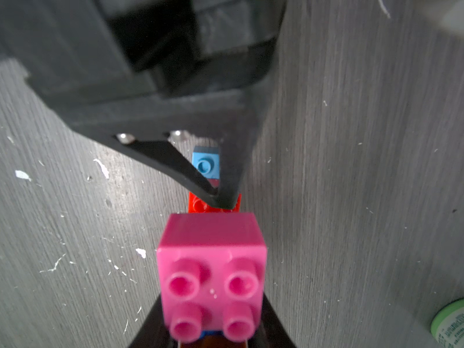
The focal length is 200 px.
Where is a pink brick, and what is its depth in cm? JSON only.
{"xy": [213, 247], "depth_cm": 5.6}
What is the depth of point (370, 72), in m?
0.133
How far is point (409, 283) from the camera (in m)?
0.192
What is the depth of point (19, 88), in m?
0.129
